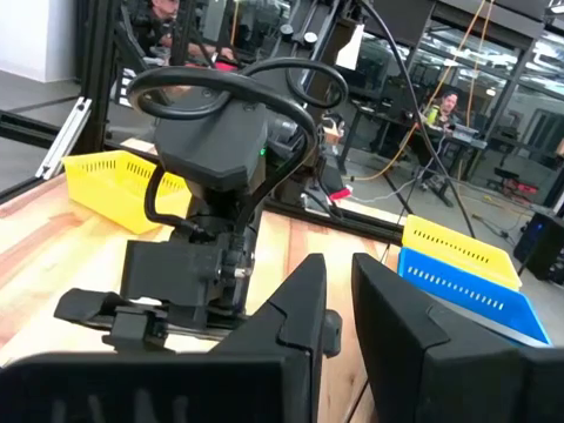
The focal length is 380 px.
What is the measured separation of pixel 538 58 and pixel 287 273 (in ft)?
15.971

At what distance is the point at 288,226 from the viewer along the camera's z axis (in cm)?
66.8

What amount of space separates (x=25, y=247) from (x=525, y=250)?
3.648 m

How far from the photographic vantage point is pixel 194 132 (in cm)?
20.3

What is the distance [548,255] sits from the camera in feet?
9.835

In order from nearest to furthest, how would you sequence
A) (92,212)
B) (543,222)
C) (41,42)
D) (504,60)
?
(92,212) → (543,222) → (41,42) → (504,60)

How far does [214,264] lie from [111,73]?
55.8 centimetres

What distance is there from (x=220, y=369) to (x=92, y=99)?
2.294 feet

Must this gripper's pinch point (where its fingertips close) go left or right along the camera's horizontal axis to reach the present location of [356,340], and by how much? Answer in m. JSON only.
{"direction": "right", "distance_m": 0.068}

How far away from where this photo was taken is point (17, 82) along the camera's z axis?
3.526 metres

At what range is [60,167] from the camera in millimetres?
599

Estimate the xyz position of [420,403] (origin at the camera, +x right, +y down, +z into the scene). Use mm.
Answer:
(22, 30, 59)

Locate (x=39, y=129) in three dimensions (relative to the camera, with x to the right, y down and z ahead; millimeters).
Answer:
(-414, -140, 685)

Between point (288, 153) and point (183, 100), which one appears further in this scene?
point (288, 153)

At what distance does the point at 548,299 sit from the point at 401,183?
1799mm

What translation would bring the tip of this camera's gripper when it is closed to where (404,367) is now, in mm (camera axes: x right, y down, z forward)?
(3, 9, -43)

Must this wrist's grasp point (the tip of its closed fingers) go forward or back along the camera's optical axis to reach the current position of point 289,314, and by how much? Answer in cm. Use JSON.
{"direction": "back", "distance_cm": 3.8}

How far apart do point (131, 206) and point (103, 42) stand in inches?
11.46

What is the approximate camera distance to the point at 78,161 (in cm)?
54.2

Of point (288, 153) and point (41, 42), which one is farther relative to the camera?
point (41, 42)

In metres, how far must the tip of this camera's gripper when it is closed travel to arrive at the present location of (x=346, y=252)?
0.539

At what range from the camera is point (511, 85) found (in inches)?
163.91

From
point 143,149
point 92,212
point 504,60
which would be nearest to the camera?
point 92,212

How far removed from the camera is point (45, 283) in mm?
388

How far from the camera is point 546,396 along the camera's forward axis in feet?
0.115

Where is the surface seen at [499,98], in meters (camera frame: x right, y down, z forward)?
(2.505, -1.305, 4.229)

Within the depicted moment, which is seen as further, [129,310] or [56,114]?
[56,114]
